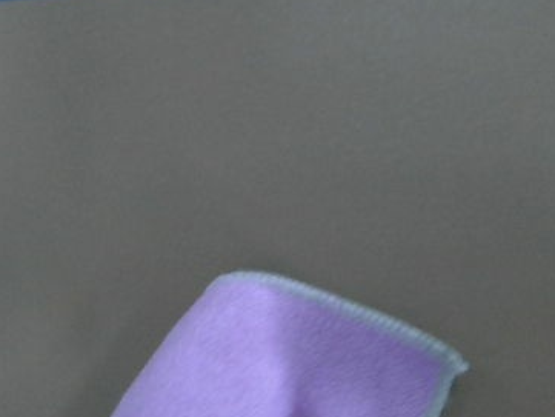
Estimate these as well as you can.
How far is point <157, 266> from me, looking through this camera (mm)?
The camera is separated from point <157, 266> by 269mm.
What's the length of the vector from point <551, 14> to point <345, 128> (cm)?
Point <551, 14> and point <345, 128> are 8.4cm apart.
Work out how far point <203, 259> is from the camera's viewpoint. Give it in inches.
The z-distance from the camera to point <203, 259> is 10.5in.
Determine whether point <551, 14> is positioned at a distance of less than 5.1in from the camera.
No.
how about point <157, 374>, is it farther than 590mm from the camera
No.
